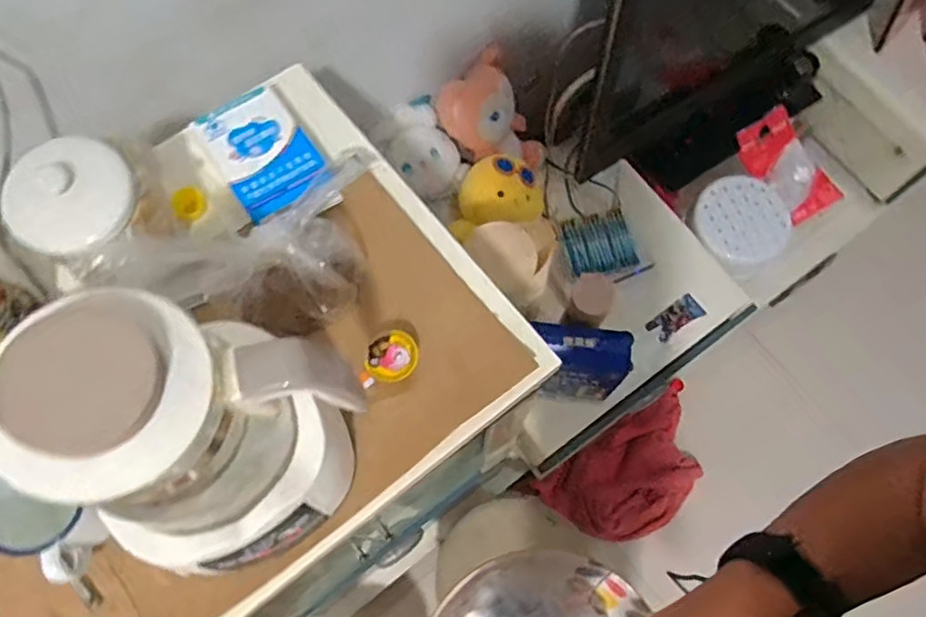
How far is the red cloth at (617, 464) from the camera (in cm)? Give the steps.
Edges: (533, 492), (683, 383)
Actual size ≈ 40.5 cm
Size in the image = sqrt((683 - 533)^2 + (492 - 383)^2) = 185 px
Focal length ≈ 590 px
Distance = focal length * actual size / size in the image = 590 * 40.5 / 185 = 129.2 cm
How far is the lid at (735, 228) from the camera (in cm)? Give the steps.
Edges: (690, 223), (792, 224)
Actual size ≈ 20.1 cm
Size in the image = sqrt((792 - 690)^2 + (224 - 223)^2) = 102 px
Distance = focal length * actual size / size in the image = 590 * 20.1 / 102 = 116.3 cm
